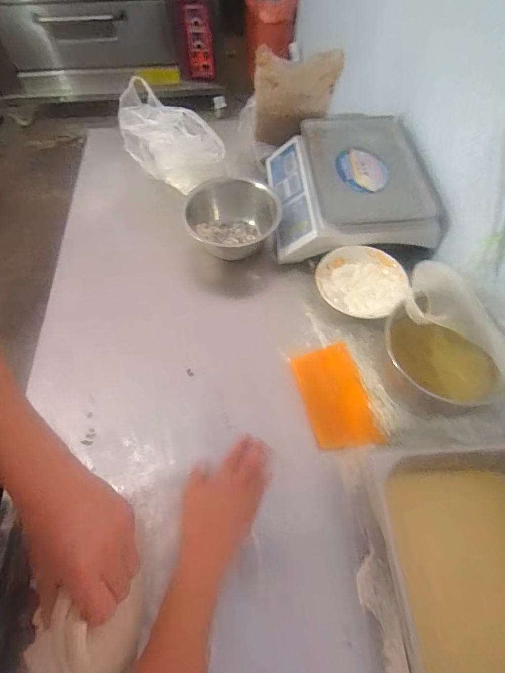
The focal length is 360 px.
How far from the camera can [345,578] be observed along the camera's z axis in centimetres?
53.6

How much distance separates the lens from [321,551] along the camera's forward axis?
0.567 metres

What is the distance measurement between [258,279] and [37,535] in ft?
2.013

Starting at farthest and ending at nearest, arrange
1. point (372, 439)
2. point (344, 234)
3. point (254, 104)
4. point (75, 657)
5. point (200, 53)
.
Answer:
point (200, 53)
point (254, 104)
point (344, 234)
point (372, 439)
point (75, 657)

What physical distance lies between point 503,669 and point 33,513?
23.35 inches

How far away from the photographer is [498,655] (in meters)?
0.473

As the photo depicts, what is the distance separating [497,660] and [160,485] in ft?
1.670

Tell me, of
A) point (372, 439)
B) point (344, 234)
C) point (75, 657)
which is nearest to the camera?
point (75, 657)

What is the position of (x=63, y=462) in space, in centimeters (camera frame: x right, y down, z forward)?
(-18.1, 12.1, 34.7)

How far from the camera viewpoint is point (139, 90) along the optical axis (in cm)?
84.7

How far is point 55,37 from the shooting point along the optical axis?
83.05 inches

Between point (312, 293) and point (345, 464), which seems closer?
point (345, 464)

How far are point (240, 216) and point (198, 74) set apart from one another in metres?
2.067

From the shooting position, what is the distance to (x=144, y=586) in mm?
504

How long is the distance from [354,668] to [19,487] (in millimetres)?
491

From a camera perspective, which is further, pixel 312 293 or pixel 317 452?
pixel 312 293

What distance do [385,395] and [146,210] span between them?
29.77 inches

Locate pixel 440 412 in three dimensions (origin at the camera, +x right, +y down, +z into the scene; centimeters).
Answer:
(30.9, 12.5, 59.7)

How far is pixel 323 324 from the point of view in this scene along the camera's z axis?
71.4 centimetres

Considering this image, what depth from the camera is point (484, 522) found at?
0.603 metres

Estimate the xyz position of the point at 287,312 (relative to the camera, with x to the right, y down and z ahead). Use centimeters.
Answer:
(7.2, -4.9, 74.6)

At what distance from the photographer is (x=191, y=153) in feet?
2.582
